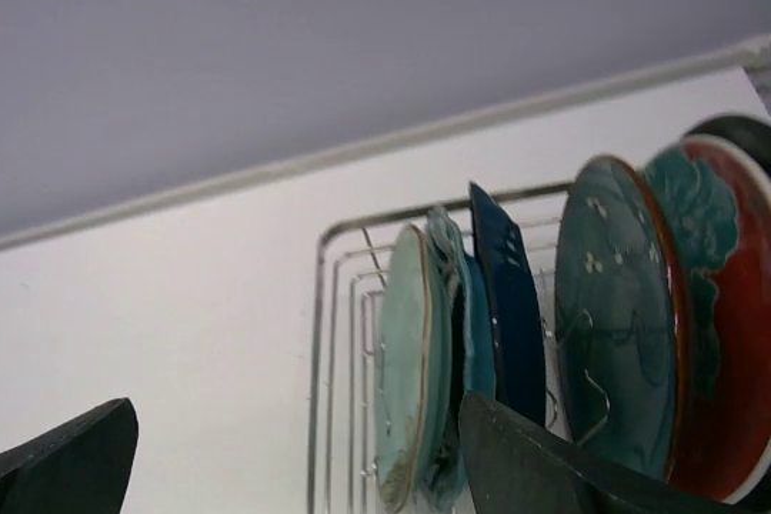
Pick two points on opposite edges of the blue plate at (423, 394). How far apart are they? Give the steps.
True size ≈ 17.3 cm
Edges: (406, 499), (420, 231)
Size in the image = √((420 - 406)² + (499 - 231)²) = 268 px
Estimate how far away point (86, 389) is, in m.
0.62
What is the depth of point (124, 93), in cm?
61.2
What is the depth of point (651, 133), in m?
0.54
